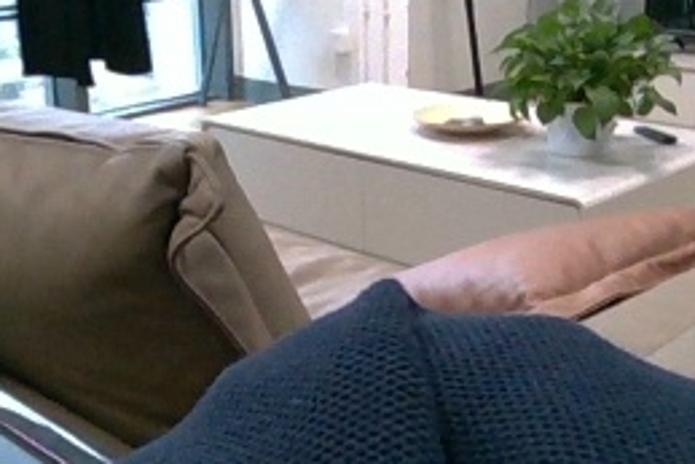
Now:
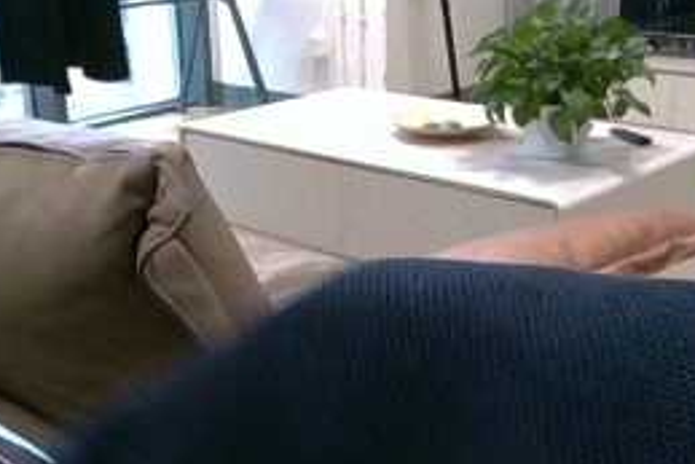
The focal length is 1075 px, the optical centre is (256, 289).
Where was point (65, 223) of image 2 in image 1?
[97, 214]
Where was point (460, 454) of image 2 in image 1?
moved
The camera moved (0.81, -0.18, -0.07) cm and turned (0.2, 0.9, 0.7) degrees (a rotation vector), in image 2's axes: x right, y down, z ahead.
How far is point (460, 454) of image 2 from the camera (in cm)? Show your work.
Same point in image 1: it moved, so can't triangulate
Depth by eye ≈ 8.4 cm
